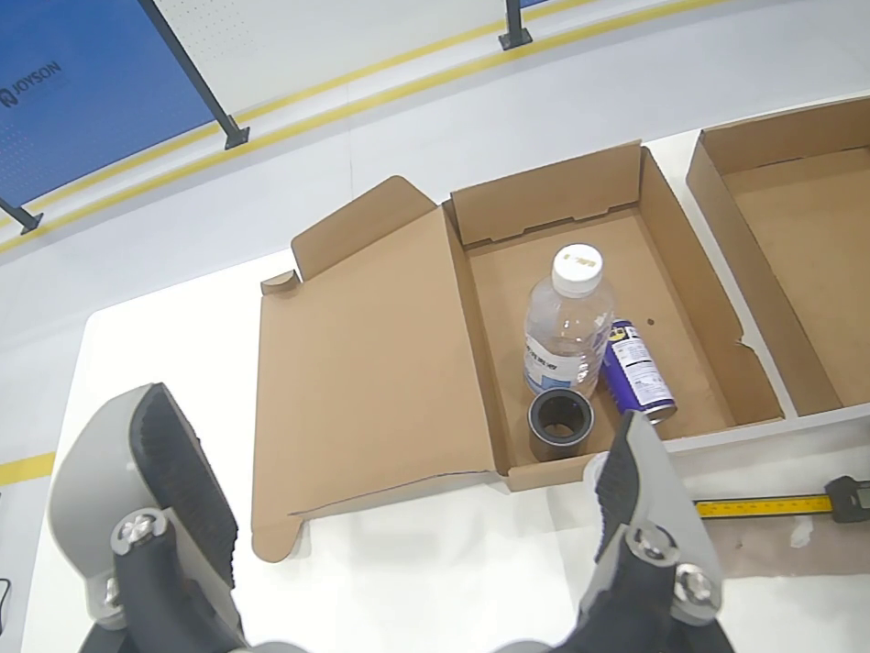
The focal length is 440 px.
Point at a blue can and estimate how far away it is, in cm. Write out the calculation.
Position in the image: (639, 368)
Edges: (608, 387), (653, 362)
Size in the image = √((653 − 608)² + (387 − 362)²) = 51 px
Real size ≈ 4.3 cm
Depth = focal length × real size / size in the image = 440 × 4.3 / 51 = 37.1 cm
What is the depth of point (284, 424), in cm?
48.9
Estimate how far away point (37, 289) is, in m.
2.29
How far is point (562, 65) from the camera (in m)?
1.86
